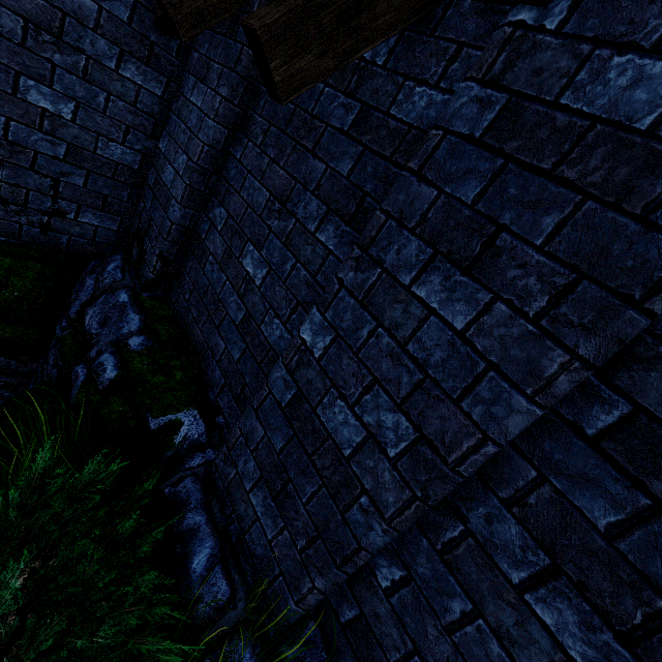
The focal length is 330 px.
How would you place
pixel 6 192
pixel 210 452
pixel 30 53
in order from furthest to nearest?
1. pixel 6 192
2. pixel 30 53
3. pixel 210 452

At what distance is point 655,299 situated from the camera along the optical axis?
34.7 inches

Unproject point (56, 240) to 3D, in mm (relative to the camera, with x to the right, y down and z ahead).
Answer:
(-2938, -968, 3541)

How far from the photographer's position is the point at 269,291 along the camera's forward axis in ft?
7.50

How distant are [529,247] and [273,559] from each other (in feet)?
6.14

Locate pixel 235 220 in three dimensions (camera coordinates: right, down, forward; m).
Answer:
(-0.77, -0.88, 2.65)

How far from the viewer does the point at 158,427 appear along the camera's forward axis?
2.39m

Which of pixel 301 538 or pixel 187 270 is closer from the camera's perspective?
pixel 301 538

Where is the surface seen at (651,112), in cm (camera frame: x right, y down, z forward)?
(88, -60, 91)

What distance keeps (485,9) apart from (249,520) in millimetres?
2778

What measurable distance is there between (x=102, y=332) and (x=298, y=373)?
2265mm

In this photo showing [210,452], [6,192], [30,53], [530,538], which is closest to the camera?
[530,538]

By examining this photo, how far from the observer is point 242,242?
2555 mm

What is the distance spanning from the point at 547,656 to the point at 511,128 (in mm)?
1810

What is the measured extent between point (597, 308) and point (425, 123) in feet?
3.87

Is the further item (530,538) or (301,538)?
(301,538)

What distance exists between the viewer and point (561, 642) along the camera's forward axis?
111 centimetres

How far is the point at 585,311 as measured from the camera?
3.17 feet

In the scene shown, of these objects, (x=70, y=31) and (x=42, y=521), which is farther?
(x=70, y=31)

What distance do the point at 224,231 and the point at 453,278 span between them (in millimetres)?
2111

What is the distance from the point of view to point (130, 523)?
5.04 feet

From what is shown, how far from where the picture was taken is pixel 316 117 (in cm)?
212

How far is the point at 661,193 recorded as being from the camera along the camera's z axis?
2.89 feet
